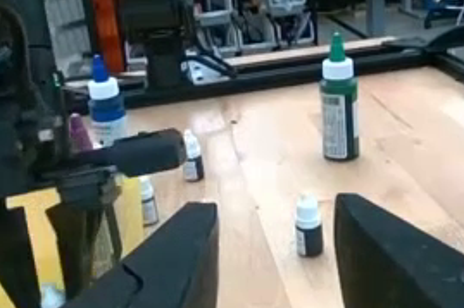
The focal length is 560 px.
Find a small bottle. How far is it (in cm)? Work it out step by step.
Position in the image: (337, 66)
Edge pixels: (336, 33), (341, 160)
Apparent size = √((341 − 336)² + (160 − 33)²) = 127 px
True size ≈ 12.5 cm
Depth = focal length × true size / apparent size = 560 × 12.5 / 127 = 55.1 cm
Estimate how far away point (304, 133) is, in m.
0.604
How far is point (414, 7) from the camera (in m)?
3.660
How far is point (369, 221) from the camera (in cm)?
9.1
